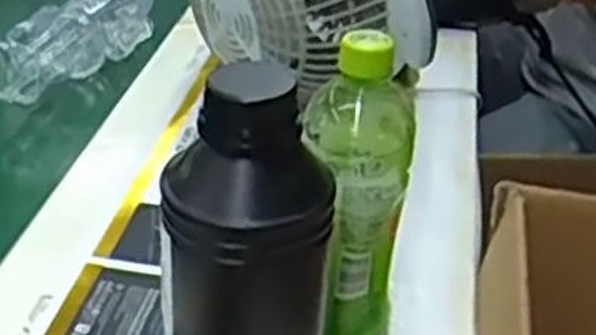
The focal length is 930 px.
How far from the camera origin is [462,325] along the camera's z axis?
641 mm

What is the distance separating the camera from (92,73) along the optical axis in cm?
94.0

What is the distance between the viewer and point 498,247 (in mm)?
639

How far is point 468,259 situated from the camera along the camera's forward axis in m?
0.703

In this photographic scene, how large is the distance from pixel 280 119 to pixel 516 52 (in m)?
0.992

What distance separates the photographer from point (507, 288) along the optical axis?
589 mm

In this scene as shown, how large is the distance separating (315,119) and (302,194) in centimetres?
10.8

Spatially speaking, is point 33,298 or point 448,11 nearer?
point 33,298

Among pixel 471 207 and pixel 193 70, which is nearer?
pixel 471 207

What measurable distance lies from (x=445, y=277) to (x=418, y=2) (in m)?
0.234

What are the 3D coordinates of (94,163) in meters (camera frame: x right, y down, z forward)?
(-0.178, -0.004, 0.804)

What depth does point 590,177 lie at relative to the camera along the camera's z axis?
1093mm

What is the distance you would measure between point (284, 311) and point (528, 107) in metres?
0.876

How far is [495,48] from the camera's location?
140.0 cm

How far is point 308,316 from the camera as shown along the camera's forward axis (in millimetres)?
488

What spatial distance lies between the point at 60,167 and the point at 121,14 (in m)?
0.215

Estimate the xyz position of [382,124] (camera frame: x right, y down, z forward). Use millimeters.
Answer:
(52, -26, 578)

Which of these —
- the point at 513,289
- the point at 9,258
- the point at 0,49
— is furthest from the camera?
the point at 0,49

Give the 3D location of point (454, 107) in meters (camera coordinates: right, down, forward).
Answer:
(0.147, -0.056, 0.891)

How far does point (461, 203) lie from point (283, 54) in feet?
0.634

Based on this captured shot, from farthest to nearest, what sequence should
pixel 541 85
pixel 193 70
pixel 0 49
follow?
pixel 541 85
pixel 193 70
pixel 0 49

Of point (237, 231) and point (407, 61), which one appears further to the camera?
point (407, 61)

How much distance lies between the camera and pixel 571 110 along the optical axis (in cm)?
116.0
